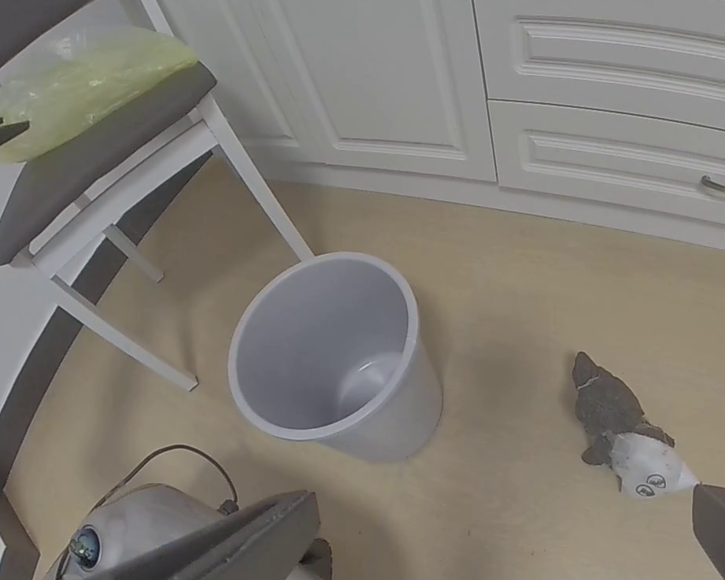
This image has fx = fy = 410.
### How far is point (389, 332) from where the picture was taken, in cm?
about 61.0 centimeters

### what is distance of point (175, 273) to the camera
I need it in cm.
about 104.2 centimeters

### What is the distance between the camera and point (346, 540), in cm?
about 54.6 centimeters

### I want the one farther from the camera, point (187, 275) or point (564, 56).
point (187, 275)

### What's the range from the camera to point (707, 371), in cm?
about 45.5 centimeters

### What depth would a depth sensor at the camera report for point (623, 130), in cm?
about 47.8 centimeters

